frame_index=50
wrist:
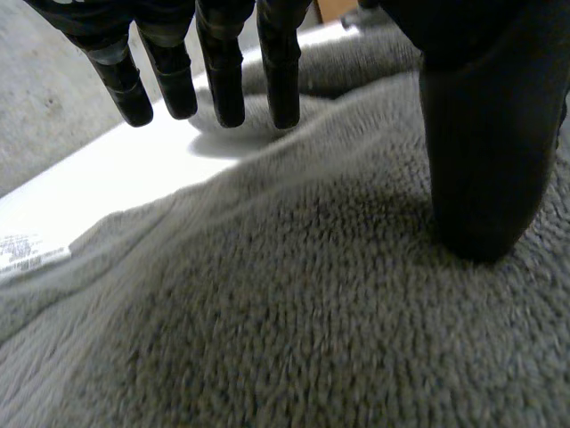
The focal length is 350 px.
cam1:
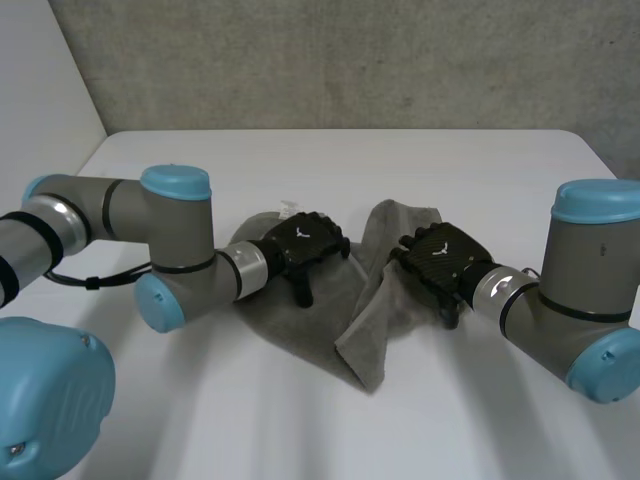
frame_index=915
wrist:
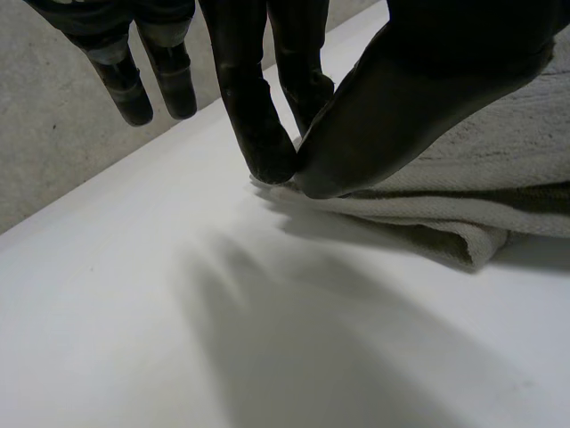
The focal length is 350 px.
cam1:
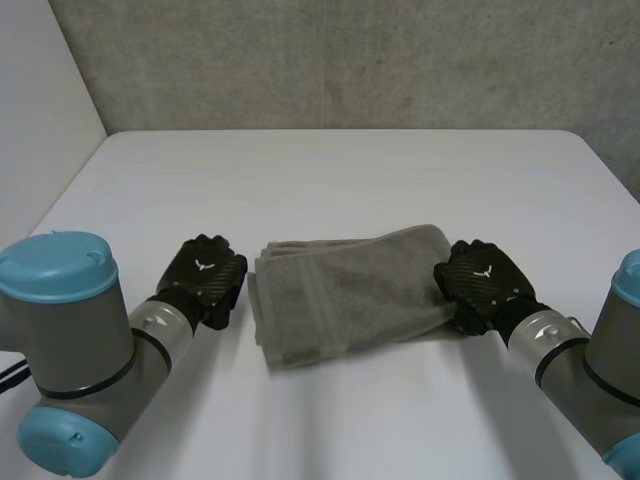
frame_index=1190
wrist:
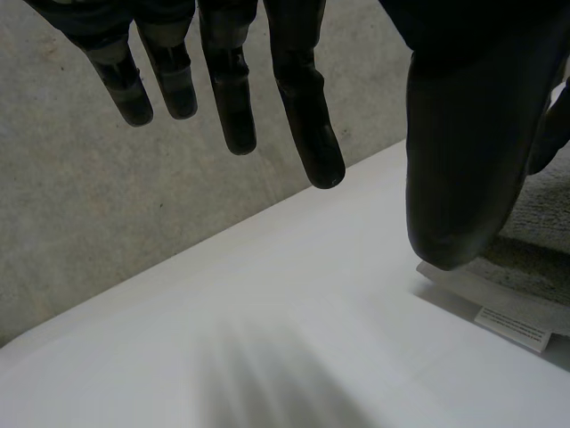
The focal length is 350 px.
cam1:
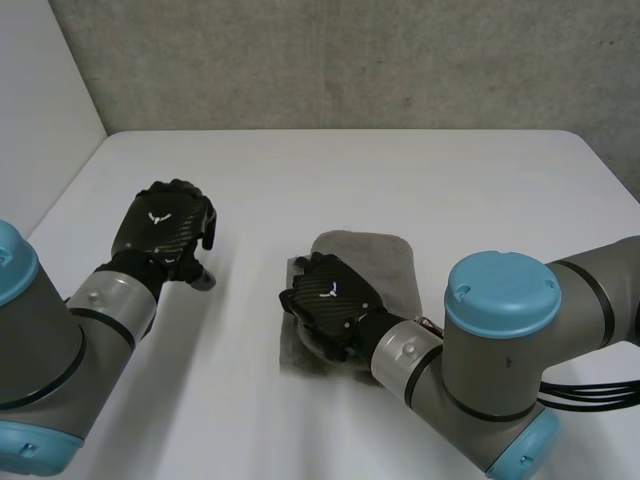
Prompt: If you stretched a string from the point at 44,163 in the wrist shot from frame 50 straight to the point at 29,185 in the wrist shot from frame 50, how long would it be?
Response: 5.7 cm

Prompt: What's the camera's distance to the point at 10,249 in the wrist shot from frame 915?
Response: 49.6 cm

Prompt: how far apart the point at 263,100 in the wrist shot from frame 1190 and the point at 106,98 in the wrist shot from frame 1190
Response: 28.7 cm

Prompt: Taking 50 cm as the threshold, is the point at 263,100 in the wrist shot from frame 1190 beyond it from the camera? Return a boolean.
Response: true

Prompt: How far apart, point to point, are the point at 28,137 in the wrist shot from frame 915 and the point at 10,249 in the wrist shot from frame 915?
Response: 19.1 cm

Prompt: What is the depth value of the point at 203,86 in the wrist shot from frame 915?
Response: 68.7 cm

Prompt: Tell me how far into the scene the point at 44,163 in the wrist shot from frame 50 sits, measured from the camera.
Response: 51.6 cm

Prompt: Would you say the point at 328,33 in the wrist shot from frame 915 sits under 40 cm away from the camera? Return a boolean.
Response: false

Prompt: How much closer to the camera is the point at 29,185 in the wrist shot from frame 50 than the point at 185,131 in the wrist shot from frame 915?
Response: 13.6 cm

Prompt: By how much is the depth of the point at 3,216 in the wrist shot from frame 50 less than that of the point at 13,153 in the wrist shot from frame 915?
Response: 16.6 cm

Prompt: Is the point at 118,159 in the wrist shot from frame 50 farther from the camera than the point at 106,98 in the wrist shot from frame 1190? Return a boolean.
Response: false

